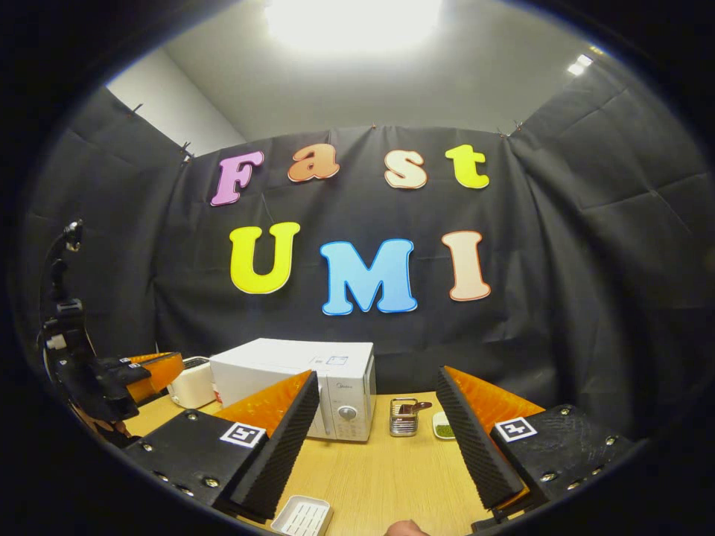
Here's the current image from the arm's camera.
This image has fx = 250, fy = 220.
Query: Distance from camera to the toaster at 192,383: does it exceed 1100 mm? Answer in JSON.
Result: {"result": false}
Query: Distance from camera to the spot at 275,249: does it exceed 600 mm? Answer in JSON.
Result: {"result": true}
Query: Distance from camera to the microwave at 348,387: does it exceed 700 mm? Answer in JSON.
Result: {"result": false}
Query: Distance from camera to the spot at 344,98: does it exceed 4000 mm? Answer in JSON.
Result: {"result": false}
Query: Distance from camera to the spot at 386,372: does it exceed 600 mm? Answer in JSON.
Result: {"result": true}
Query: Distance from camera to the spot at 460,377: does it exceed 60 mm? Answer in JSON.
Result: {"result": true}
Query: If I'm looking through this camera, how far away is the spot at 410,339? Measure in millimeters. Roughly is fine. Answer in JSON.
Result: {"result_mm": 811}
Query: For this image, determine the depth of the spot at 208,304. Measure in millimeters. Roughly is fine. Answer in JSON.
Result: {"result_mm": 895}
